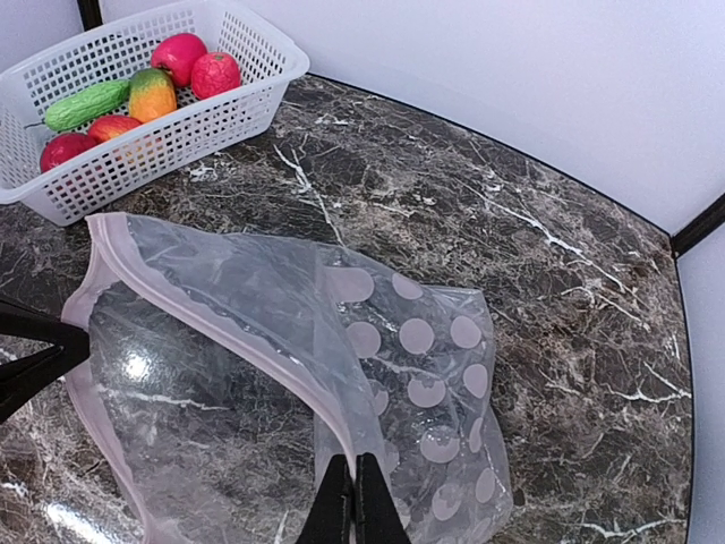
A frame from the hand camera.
* **deeper of point (x=283, y=152) and point (x=318, y=469):** point (x=283, y=152)
* **distance from camera to the green cucumber located at (x=88, y=104) (meters):** 0.382
* **point (x=175, y=86) or the white basket located at (x=203, y=129) in front:** white basket located at (x=203, y=129)
* **depth to point (x=634, y=508) (meters):** 0.294
